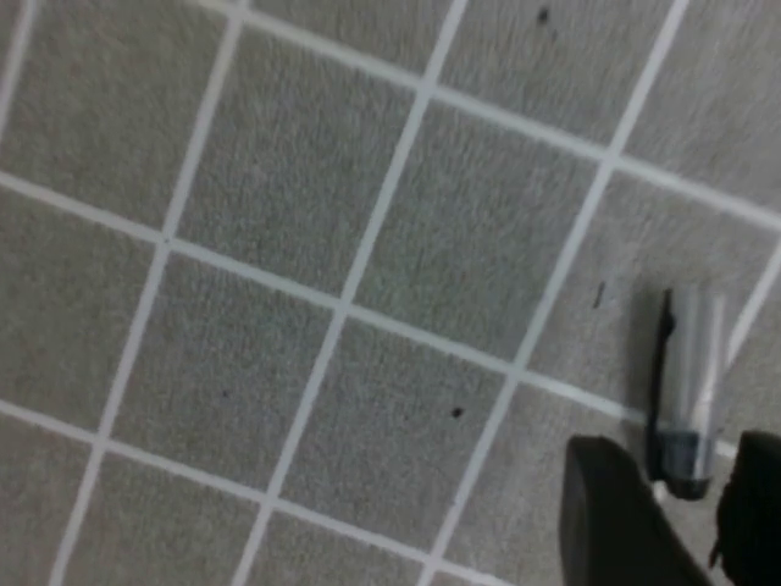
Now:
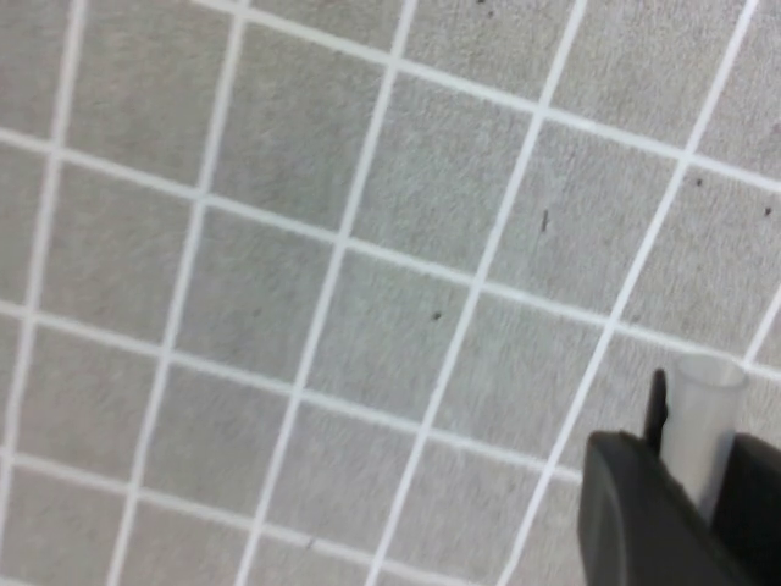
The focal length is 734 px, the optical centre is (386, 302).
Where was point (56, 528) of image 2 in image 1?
out of view
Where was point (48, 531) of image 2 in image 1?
out of view
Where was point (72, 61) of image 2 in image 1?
out of view
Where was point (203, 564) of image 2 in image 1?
out of view
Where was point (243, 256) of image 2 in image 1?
[213, 319]
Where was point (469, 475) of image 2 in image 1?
out of view
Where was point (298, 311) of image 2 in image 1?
[279, 395]
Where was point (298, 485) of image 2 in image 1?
out of view
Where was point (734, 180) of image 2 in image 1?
out of view
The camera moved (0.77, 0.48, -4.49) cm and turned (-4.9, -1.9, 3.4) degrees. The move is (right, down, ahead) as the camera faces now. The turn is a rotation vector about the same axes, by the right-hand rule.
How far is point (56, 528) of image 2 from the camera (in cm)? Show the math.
In image 1: out of view, so can't triangulate
Depth by eye ≈ 22.2 cm
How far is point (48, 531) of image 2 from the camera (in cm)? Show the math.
In image 1: out of view, so can't triangulate
Depth by eye ≈ 22.2 cm
